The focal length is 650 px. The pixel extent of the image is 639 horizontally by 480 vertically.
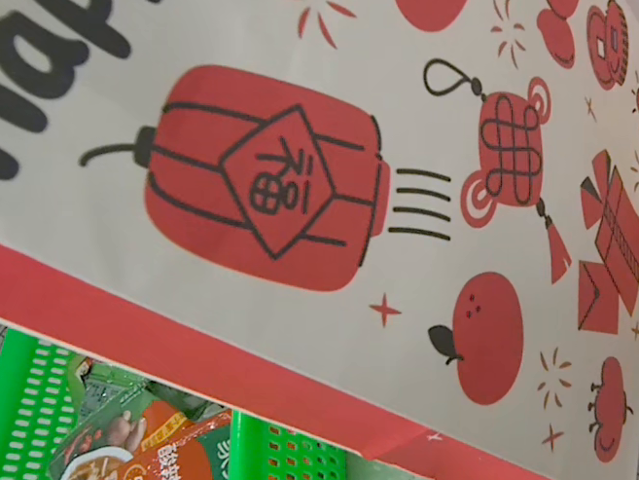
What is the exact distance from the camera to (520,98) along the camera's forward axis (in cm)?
21.6

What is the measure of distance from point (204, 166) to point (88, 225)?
0.079 ft

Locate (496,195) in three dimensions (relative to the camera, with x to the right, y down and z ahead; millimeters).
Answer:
(57, -14, 204)

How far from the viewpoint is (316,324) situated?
0.163 meters

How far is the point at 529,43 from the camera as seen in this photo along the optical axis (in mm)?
221

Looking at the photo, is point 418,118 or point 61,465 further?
point 61,465

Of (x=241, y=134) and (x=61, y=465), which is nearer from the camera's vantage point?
(x=241, y=134)

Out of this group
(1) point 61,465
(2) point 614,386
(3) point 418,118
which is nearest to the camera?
(3) point 418,118

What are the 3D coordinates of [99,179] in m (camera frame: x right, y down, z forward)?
(-0.037, -0.010, 0.137)

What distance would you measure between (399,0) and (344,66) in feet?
0.094

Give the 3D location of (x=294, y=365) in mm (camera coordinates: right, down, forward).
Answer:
(-4, 27, 160)

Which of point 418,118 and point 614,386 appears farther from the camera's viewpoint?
point 614,386

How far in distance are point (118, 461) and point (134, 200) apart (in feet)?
1.017

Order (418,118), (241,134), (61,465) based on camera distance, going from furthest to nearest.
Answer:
(61,465) → (418,118) → (241,134)

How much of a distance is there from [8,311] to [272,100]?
0.207ft

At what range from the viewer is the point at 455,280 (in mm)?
191

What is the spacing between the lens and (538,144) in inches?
8.67

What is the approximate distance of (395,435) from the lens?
7.81 inches

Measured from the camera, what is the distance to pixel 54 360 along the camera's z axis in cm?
55.0

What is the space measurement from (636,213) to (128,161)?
21.8cm

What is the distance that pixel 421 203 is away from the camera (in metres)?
0.183

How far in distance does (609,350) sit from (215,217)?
17.1 cm

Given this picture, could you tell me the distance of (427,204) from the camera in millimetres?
186
